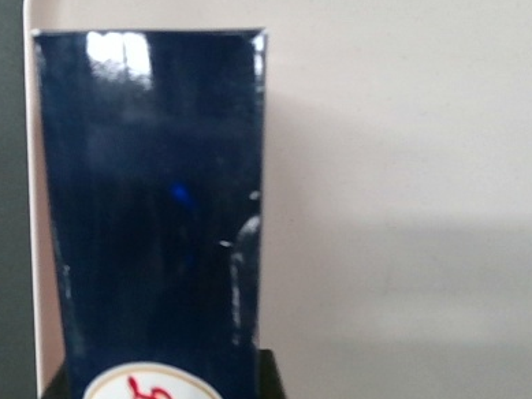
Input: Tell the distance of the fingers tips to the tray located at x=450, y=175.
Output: around 5.2in
